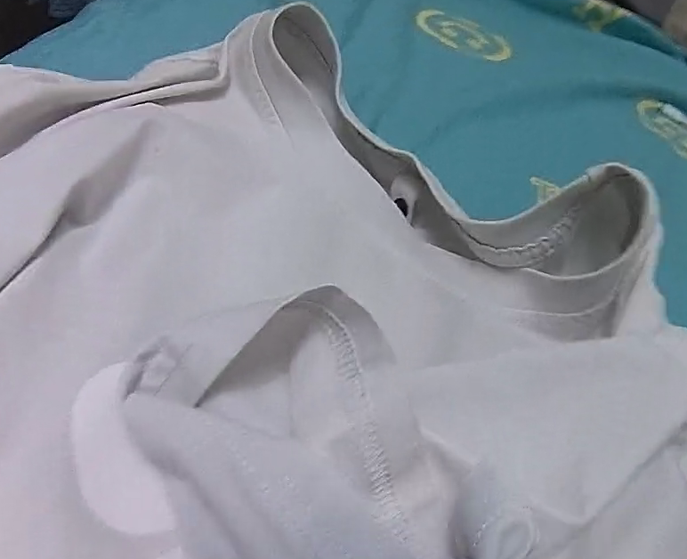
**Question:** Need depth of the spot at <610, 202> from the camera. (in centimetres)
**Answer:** It's about 24.9 centimetres away.

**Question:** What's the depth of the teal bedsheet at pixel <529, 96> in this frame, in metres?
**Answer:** Estimated at 0.429 metres.

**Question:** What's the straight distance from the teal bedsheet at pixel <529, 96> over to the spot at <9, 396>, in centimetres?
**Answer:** Approximately 36.8 centimetres.

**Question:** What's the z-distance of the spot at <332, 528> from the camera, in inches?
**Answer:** 5.7 inches, roughly.

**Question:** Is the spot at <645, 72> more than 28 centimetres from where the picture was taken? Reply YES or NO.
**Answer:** YES

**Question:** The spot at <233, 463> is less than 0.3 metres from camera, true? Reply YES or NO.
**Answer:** YES

